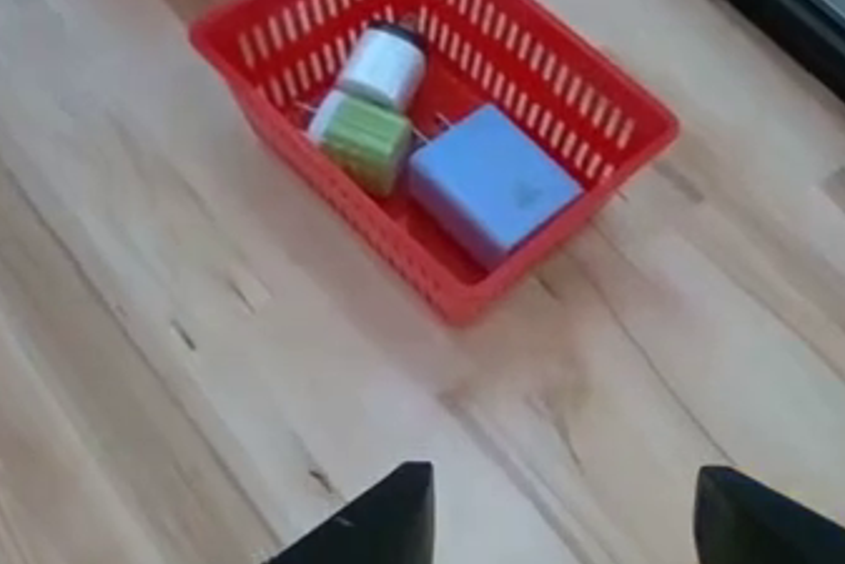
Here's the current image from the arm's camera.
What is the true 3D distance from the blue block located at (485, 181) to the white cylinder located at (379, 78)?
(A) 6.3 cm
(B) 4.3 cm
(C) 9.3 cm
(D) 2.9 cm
A
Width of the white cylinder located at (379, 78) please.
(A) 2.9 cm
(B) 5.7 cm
A
